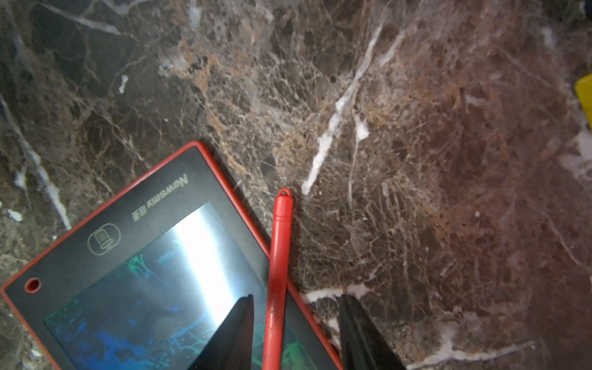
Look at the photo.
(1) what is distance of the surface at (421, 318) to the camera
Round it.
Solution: Approximately 4 in
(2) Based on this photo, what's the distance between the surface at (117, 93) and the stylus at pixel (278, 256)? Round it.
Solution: Approximately 5 in
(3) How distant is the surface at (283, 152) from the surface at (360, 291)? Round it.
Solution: Approximately 3 in
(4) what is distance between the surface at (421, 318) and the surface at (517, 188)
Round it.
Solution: Approximately 3 in
